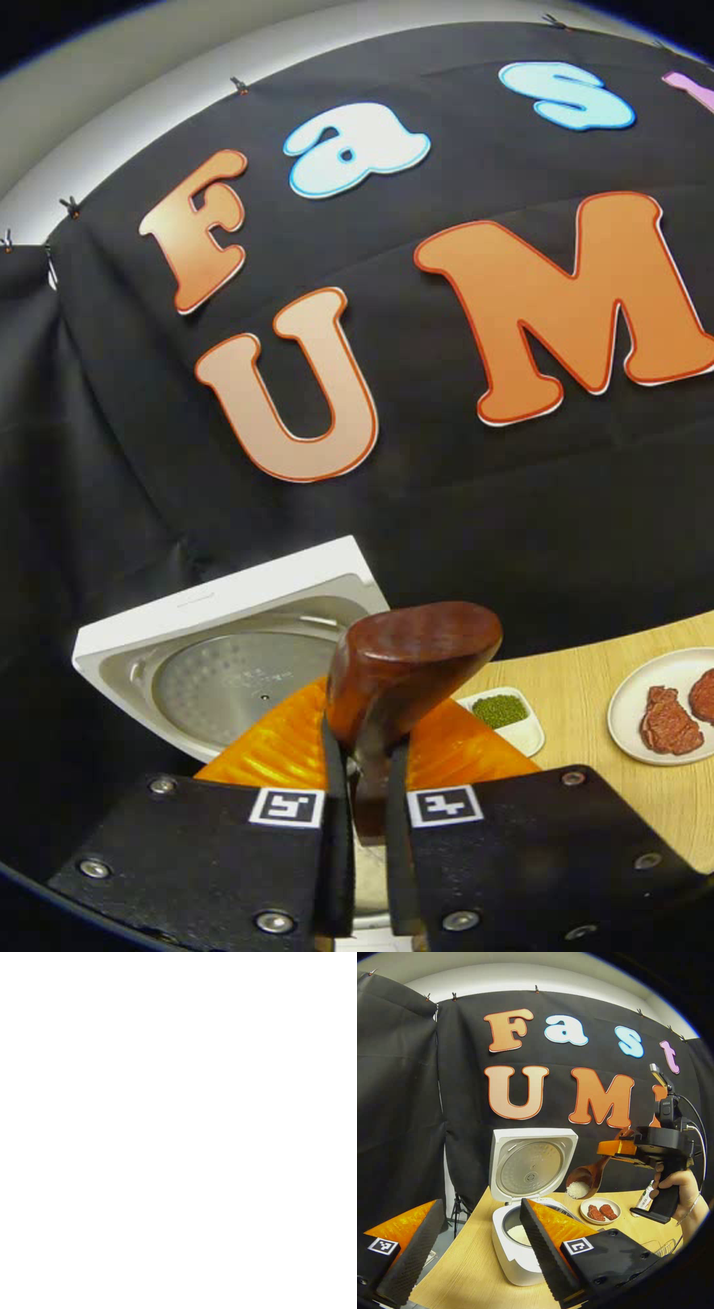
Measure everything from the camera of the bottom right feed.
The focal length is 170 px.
The z-distance from the camera to the wooden spoon at pixel [586, 1178] is 32 cm.
Measured from the camera, the plate at pixel [600, 1211] is 64 cm away.
A straight line from the wooden spoon at pixel [586, 1178] to the open rice cooker at pixel [518, 1245] would be 23 cm long.
Between the point at [578, 1225] and the open rice cooker at pixel [518, 1245], the greater distance from the camera belongs to the open rice cooker at pixel [518, 1245].
